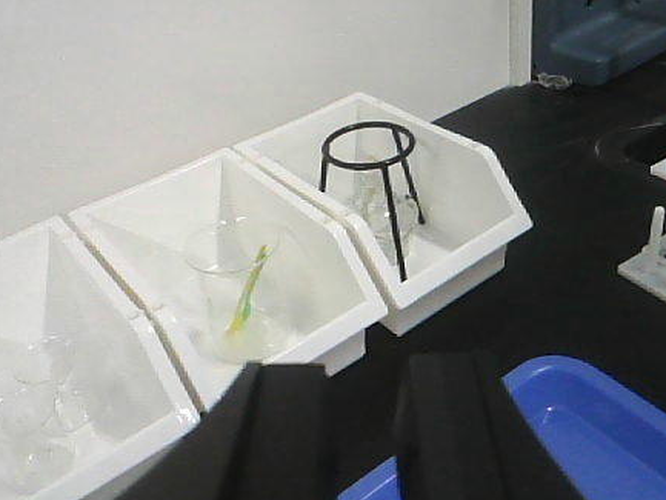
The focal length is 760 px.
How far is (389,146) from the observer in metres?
0.693

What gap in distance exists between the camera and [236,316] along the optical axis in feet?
2.061

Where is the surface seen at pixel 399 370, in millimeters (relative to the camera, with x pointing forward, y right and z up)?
(603, 53, -94)

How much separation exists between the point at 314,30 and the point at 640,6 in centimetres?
52.2

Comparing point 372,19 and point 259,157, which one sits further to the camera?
point 372,19

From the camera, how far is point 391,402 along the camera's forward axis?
578mm

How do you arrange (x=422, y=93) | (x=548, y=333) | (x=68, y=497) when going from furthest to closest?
(x=422, y=93), (x=548, y=333), (x=68, y=497)

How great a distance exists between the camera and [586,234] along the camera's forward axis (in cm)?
71.7

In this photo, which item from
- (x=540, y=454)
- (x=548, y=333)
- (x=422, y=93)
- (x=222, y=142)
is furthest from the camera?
(x=422, y=93)

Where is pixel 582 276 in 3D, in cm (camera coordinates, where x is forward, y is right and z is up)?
(66.9, 22.2, -2.3)

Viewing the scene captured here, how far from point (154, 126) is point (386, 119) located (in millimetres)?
224

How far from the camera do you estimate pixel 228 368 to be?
628 millimetres

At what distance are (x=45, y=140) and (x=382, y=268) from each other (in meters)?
0.327

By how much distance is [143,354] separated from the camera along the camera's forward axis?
0.514m

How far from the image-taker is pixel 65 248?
1.990ft

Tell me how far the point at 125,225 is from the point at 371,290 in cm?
24.1

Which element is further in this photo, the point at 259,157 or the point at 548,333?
the point at 259,157

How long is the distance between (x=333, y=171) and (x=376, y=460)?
263 millimetres

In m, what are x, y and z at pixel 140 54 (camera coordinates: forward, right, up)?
(0.700, -0.174, 0.179)

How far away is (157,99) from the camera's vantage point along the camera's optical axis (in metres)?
0.728

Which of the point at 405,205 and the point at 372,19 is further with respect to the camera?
the point at 372,19

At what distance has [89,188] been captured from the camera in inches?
28.66

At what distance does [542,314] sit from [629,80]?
47.4cm
